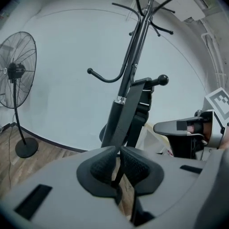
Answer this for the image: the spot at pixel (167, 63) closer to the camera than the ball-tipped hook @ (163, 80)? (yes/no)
No
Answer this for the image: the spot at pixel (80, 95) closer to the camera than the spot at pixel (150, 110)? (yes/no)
Yes
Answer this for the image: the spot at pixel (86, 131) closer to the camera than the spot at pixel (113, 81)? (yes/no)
No
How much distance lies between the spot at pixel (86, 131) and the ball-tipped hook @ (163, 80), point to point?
94.6 centimeters
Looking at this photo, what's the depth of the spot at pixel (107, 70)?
67.6 centimeters
